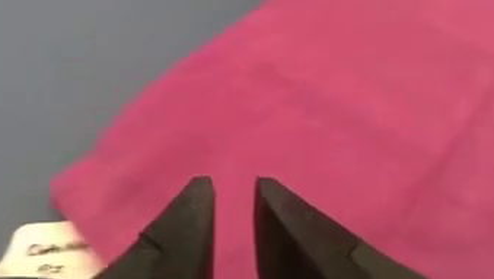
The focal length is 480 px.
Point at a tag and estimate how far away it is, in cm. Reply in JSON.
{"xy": [48, 254], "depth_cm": 17.7}
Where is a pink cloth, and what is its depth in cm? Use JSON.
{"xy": [427, 86], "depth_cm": 20.1}
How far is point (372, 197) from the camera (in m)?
0.173
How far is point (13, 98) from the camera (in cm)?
23.3
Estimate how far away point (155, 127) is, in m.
0.208
